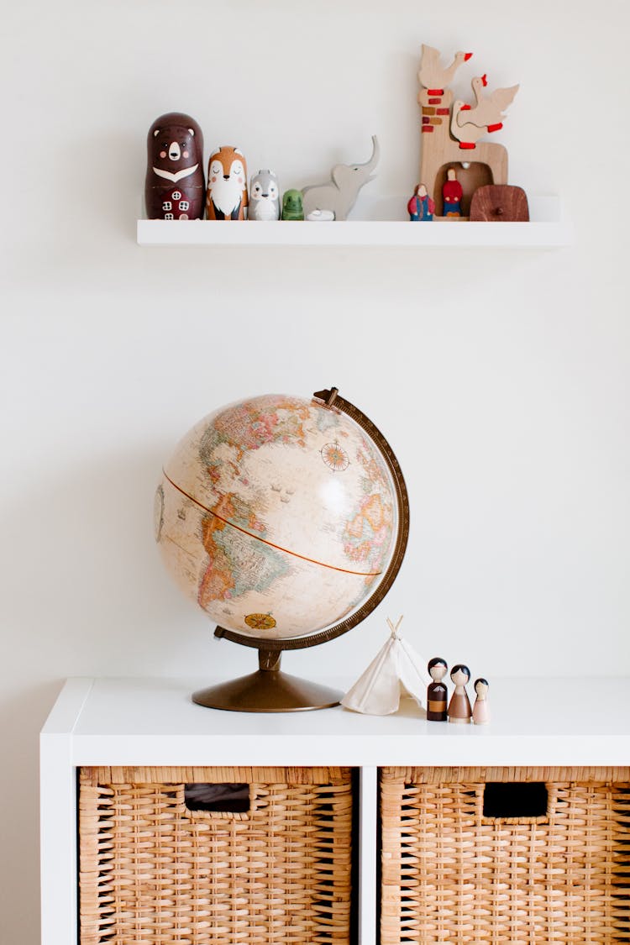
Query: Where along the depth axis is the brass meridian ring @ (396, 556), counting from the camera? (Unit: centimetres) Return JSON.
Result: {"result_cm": 195.8}
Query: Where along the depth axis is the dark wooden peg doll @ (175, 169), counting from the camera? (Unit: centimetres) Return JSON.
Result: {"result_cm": 199.2}
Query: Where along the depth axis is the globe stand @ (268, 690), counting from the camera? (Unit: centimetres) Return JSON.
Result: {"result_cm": 189.7}
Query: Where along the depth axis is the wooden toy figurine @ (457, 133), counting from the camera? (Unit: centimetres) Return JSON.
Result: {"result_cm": 209.0}
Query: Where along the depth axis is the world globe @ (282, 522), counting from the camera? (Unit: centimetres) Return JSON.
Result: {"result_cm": 180.0}
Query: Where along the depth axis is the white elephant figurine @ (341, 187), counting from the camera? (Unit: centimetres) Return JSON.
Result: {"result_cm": 206.4}
